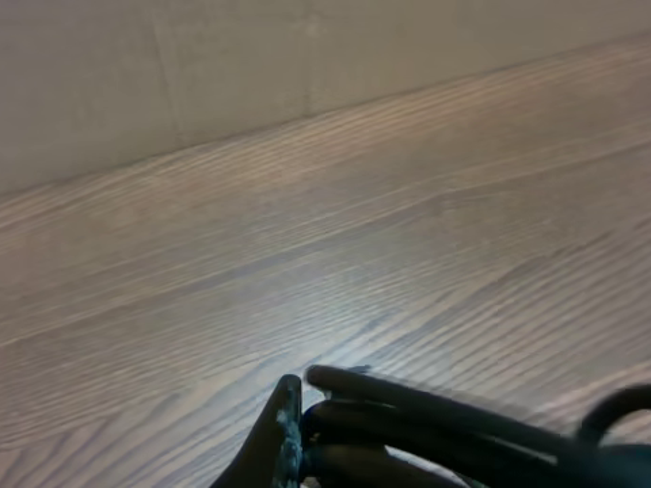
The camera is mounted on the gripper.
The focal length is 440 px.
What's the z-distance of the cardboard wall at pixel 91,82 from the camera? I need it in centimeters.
About 38.6 cm.
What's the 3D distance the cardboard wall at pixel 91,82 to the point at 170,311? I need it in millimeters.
Approximately 215 mm.
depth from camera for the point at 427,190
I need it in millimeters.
Roughly 472 mm from the viewpoint.
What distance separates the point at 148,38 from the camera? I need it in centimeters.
It's 37.6 cm away.
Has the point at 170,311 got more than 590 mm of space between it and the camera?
No.
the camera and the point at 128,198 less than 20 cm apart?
No.
